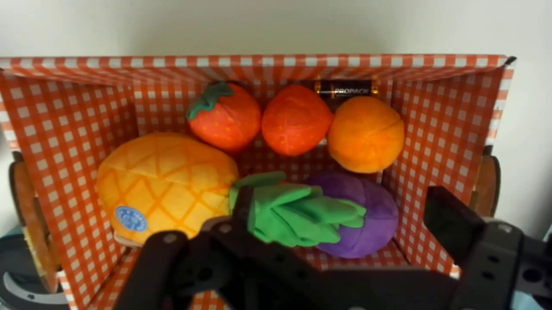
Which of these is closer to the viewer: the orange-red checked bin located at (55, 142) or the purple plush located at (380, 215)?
The orange-red checked bin.

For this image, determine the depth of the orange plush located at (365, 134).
Approximately 0.222 m.

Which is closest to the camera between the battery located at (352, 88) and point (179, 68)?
Point (179, 68).

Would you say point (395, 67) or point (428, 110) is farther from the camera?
Point (428, 110).

